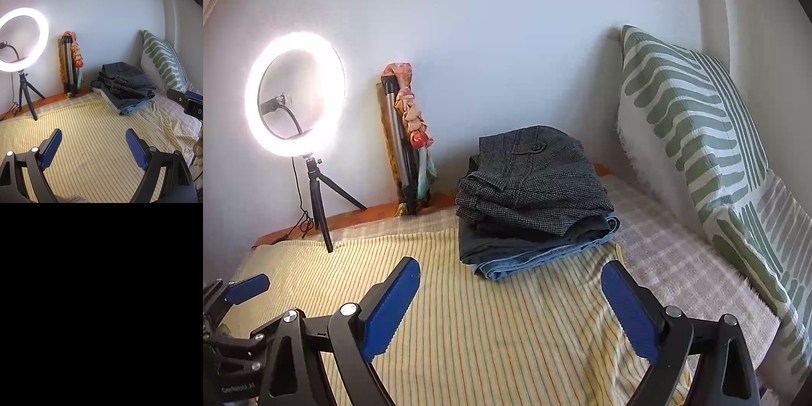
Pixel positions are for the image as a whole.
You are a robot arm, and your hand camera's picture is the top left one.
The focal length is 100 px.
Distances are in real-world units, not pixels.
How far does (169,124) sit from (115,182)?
0.928 feet

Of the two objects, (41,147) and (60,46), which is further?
(60,46)

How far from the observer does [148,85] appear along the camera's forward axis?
1.184ft

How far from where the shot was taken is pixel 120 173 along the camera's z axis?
0.176 meters

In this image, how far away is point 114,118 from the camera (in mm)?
340

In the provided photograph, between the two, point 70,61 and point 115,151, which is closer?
point 115,151

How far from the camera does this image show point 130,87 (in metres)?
0.344

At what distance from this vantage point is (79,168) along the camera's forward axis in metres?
0.187

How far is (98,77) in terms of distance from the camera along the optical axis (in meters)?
0.494

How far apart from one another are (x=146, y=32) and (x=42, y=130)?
824 millimetres

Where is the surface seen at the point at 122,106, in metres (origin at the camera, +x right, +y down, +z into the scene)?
(0.072, 0.016, 0.324)

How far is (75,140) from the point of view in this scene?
25.5 centimetres

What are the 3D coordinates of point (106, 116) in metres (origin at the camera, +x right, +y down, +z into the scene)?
(0.020, 0.056, 0.345)

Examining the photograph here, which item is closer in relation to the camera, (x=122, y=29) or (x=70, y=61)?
(x=70, y=61)

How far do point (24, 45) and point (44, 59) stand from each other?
0.423 feet

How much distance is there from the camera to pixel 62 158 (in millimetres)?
204

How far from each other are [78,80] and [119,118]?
9.70 inches
